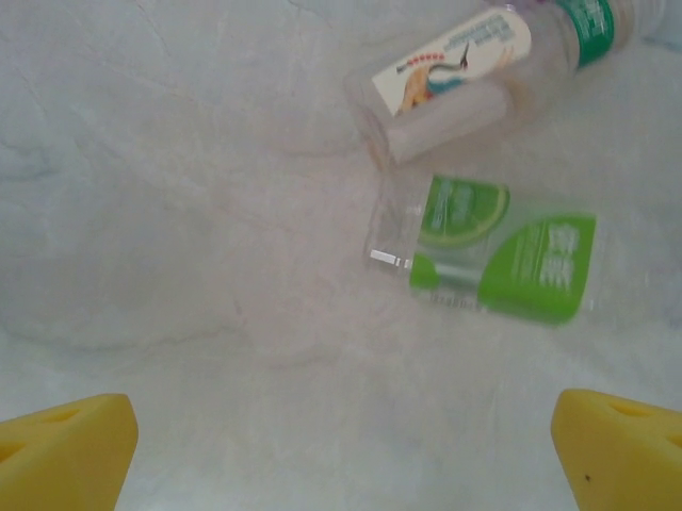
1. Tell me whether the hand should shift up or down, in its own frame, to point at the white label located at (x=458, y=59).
up
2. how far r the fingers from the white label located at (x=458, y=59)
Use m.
0.18 m
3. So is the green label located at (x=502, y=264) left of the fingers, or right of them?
right
